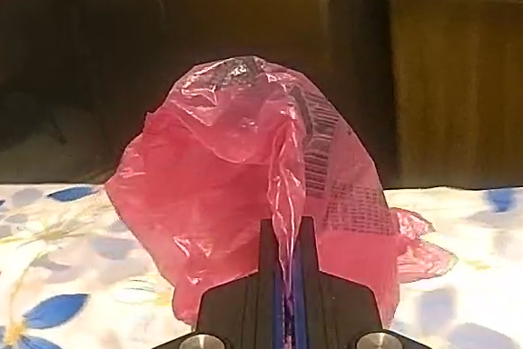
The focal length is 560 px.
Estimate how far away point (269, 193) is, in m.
0.128
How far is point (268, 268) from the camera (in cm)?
10.5
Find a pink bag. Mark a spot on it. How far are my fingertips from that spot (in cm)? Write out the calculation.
Where the fingertips would meet: pixel (289, 257), depth ≈ 12.9 cm
Pink bag: pixel (244, 141), depth ≈ 13.8 cm
Forward = object depth − fingertip depth = 13.8 − 12.9 = 0.9 cm
Right of the fingertips ≈ -1.1 cm
Down from the fingertips ≈ -2.7 cm
Straight-line distance = √(forward² + right² + down²) = √(0.9² + (-1.1)² + (-2.7)²) = 3.1 cm
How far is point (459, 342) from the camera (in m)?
0.283
